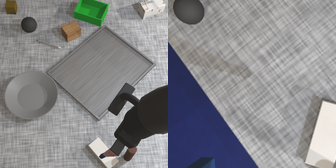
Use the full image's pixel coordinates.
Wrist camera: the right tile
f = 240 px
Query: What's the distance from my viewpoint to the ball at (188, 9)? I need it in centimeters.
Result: 39.8 cm.
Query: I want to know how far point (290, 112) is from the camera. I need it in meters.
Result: 0.352 m.
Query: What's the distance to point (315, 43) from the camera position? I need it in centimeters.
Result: 36.0 cm.
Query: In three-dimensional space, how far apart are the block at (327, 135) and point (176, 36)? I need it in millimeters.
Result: 295 mm.
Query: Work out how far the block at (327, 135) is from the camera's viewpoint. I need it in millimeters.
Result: 302 mm.
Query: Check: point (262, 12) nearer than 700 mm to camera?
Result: Yes.
